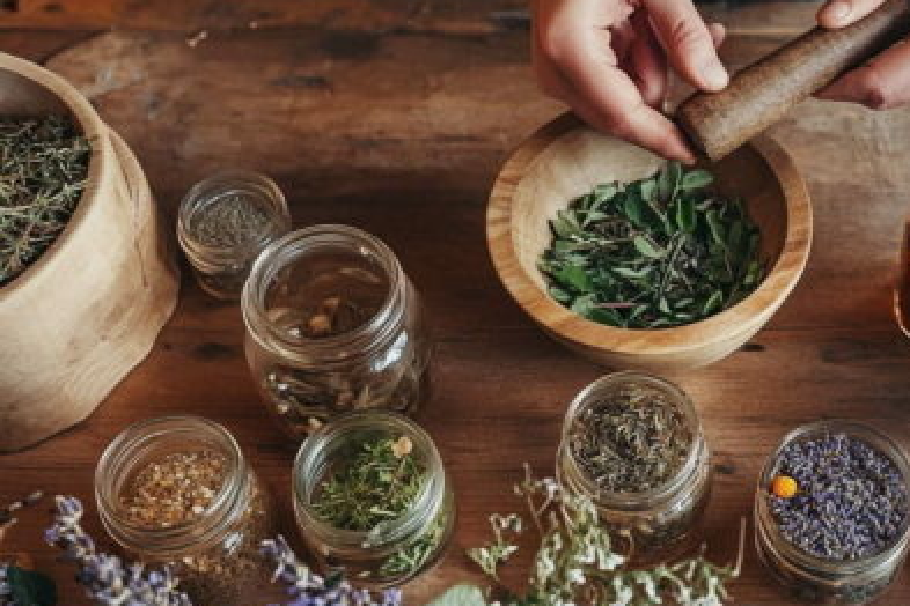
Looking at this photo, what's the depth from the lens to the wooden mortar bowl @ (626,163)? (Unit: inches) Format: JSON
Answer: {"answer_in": 38.6}
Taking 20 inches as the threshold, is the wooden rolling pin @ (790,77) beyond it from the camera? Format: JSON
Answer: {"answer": true}
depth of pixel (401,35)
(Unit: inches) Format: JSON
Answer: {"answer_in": 41.6}
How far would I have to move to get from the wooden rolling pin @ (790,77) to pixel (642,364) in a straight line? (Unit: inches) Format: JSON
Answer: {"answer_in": 5.7}
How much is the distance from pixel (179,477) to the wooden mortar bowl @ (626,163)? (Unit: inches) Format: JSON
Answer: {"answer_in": 10.1}
